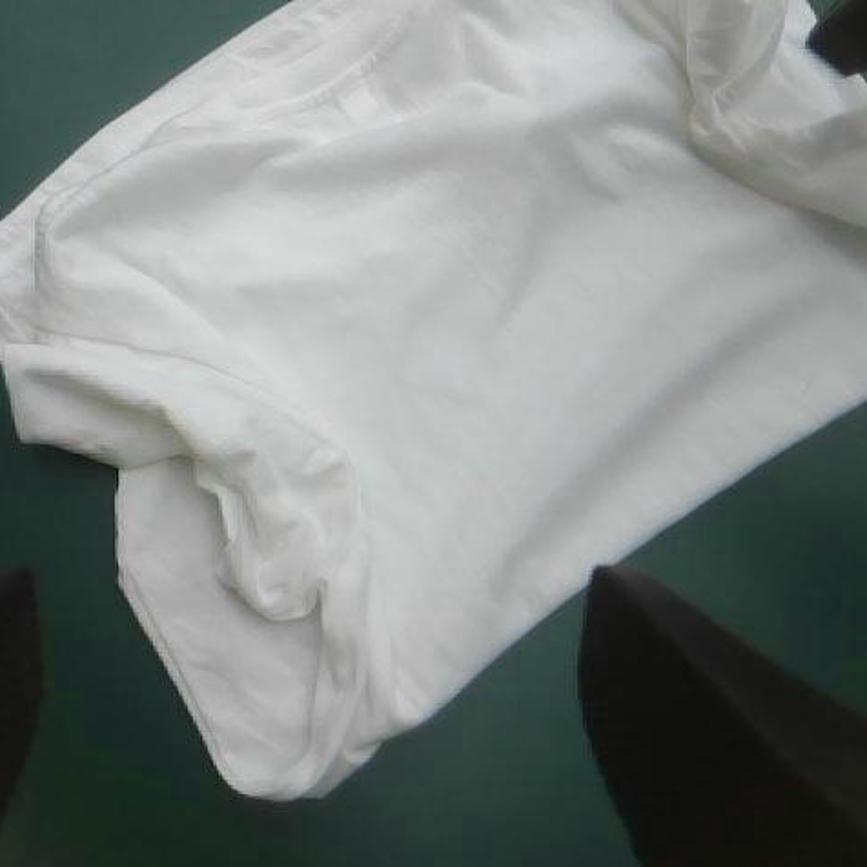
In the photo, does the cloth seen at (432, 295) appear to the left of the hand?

No

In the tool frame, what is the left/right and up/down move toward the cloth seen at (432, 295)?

Right 56 mm; down 30 mm

